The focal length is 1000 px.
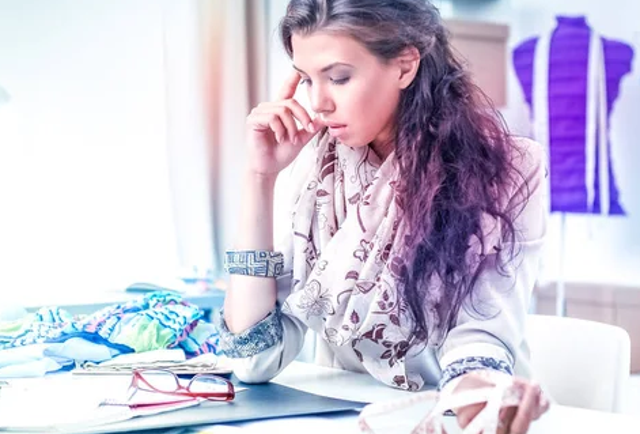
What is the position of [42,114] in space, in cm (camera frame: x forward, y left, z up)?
(270, 74, 27)

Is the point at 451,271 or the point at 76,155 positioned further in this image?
the point at 76,155

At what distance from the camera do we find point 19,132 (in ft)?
8.72

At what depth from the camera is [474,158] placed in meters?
1.35

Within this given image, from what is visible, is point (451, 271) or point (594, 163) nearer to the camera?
point (451, 271)

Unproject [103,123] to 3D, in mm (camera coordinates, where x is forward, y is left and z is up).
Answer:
(2863, 615, 267)

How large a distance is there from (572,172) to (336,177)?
6.28 ft

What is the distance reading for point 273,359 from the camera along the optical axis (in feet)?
4.47

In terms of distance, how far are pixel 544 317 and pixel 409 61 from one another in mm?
447

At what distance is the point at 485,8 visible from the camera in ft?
12.2

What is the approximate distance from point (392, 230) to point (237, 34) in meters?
2.03

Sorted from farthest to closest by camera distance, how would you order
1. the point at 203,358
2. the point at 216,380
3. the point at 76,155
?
the point at 76,155, the point at 203,358, the point at 216,380

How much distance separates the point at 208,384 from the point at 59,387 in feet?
0.63

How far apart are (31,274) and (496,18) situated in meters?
1.95

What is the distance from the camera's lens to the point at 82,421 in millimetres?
1068

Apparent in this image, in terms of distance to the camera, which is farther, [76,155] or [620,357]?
[76,155]

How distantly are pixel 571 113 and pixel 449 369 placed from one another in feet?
7.14

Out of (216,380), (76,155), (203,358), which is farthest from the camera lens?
(76,155)

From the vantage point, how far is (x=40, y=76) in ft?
8.85

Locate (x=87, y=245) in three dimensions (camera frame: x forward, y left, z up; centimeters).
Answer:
(284, 66, -8)

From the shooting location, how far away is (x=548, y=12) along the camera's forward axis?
11.8 feet

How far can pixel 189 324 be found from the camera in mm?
1607

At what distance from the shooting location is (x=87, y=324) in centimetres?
157
